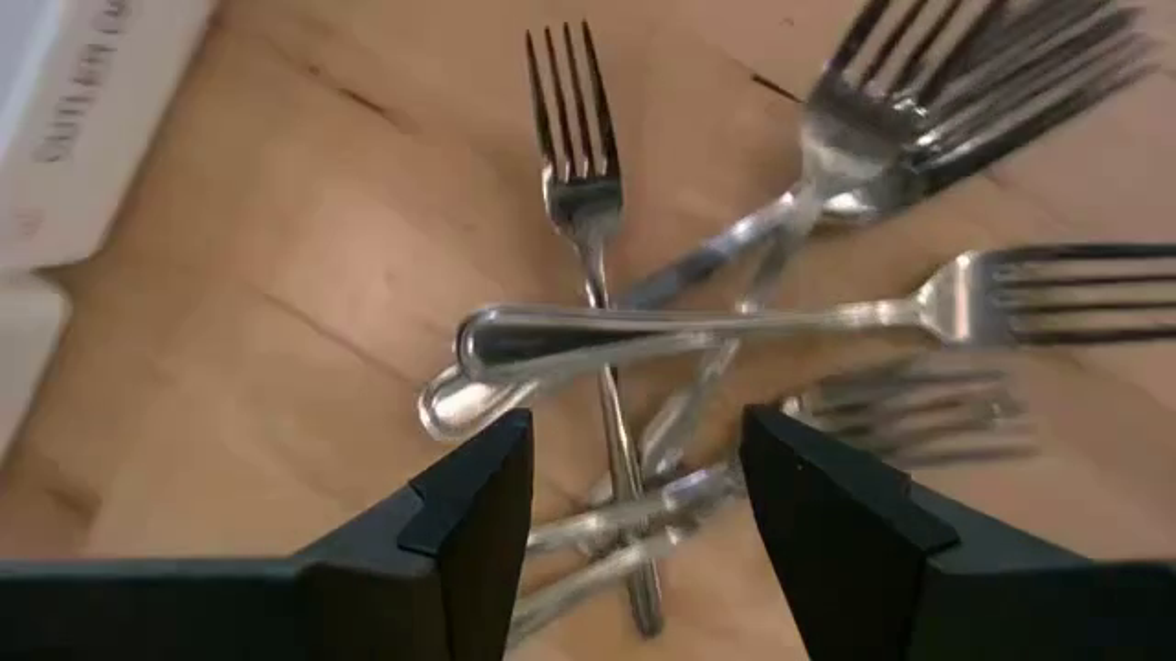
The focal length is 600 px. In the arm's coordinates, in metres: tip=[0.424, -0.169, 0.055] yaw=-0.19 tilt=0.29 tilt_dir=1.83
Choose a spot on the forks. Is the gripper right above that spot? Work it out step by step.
Forks: pixel (737, 331)
Spot straight below the gripper: (652, 377)
Error right in the image: about 0.022 m
Error up in the image: about 0.013 m
Image right, in the arm's axes = (cos(yaw), sin(yaw)) = (cos(-0.19), sin(-0.19)) = (0.982, -0.189)
Image up, in the arm's axes = (-sin(yaw), cos(yaw)) = (0.189, 0.982)
Move = error right * image right + error up * image up = 0.022 * (0.982, -0.189) + 0.013 * (0.189, 0.982) = (0.024, 0.009) m
New position = tip + move = (0.424, -0.169) + (0.024, 0.009) = (0.448, -0.160) m
Distance to move = sqrt(0.024^2 + 0.009^2) = 0.026 m
Lined up (within 0.02 m)? 0.026 >= 0.02, so no
